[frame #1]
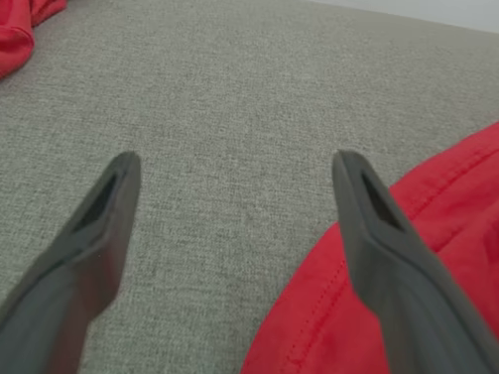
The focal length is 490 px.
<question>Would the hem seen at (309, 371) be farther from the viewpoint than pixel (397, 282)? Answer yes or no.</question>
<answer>Yes</answer>
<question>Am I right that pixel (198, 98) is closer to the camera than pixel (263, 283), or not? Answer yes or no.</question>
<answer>No</answer>
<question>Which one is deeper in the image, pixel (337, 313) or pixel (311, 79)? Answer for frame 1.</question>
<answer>Pixel (311, 79)</answer>
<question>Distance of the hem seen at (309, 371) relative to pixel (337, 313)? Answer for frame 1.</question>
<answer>~2.3 cm</answer>
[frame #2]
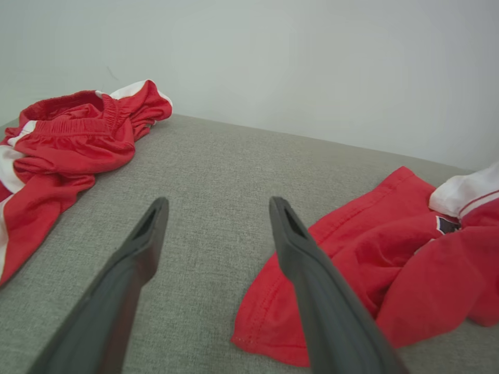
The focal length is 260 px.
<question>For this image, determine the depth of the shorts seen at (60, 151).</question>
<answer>~20.0 cm</answer>
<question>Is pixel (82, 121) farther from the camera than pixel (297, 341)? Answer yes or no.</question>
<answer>Yes</answer>
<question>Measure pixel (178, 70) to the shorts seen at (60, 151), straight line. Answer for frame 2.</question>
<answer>~40.8 cm</answer>
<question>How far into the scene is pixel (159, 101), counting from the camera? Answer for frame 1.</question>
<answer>~24.5 cm</answer>
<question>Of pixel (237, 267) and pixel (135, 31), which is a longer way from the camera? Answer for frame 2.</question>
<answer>Pixel (135, 31)</answer>
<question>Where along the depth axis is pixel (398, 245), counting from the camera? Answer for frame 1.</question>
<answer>~8.0 cm</answer>
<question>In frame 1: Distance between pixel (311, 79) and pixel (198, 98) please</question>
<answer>~7.2 cm</answer>
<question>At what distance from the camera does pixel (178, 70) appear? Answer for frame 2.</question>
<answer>~53.9 cm</answer>
